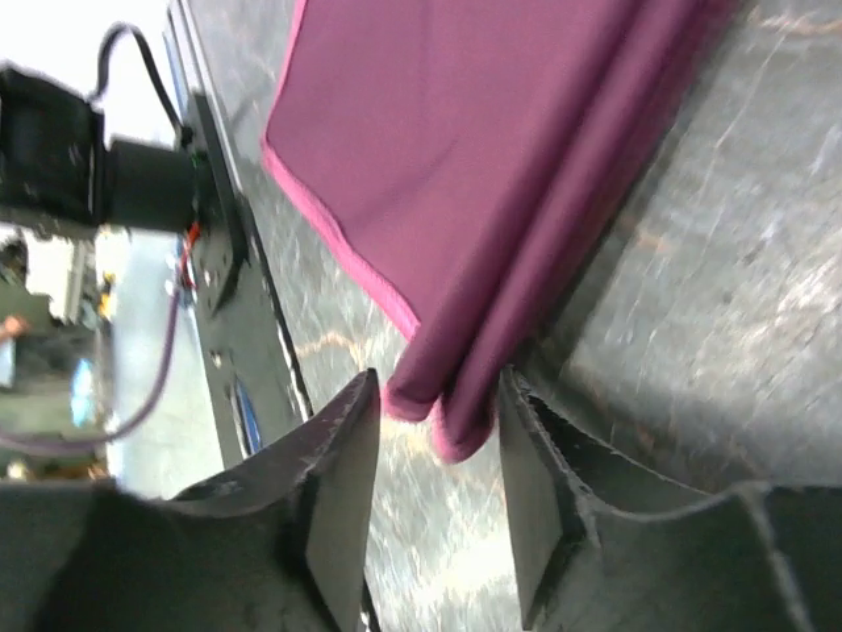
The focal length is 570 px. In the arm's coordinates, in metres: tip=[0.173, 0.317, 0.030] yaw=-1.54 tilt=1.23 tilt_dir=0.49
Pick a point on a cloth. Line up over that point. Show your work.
Cloth: at (472, 117)
Spot straight below the gripper: (442, 382)
Error right in the image ≈ -0.004 m
Error up in the image ≈ 0.080 m
Image right, in the arm's axes = (cos(yaw), sin(yaw)) = (cos(-1.54), sin(-1.54)) = (0.031, -1.000)
Image up, in the arm's axes = (-sin(yaw), cos(yaw)) = (1.000, 0.031)
Move = error right × image right + error up × image up = -0.004 × (0.031, -1.000) + 0.080 × (1.000, 0.031) = (0.080, 0.006) m
Target = tip + move = (0.173, 0.317) + (0.080, 0.006) = (0.253, 0.323) m
Length of the move = √(0.080² + 0.006²) = 0.080 m
Already lined up (within 0.02 m)? 0.080 ≥ 0.02, so no
